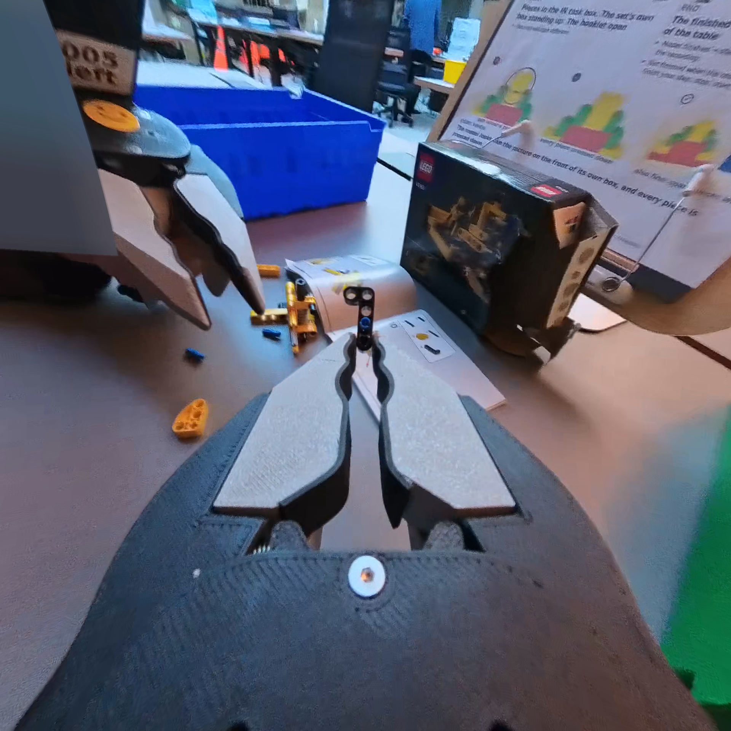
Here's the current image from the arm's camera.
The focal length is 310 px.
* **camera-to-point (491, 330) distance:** 291 mm.
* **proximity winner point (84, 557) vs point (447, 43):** Point (84, 557).
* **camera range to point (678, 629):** 144 mm.
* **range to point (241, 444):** 78 mm.
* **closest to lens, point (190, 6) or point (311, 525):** Point (311, 525).
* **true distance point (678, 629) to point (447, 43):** 7164 mm.
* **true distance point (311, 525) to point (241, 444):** 27 mm.
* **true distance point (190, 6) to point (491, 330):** 6798 mm.
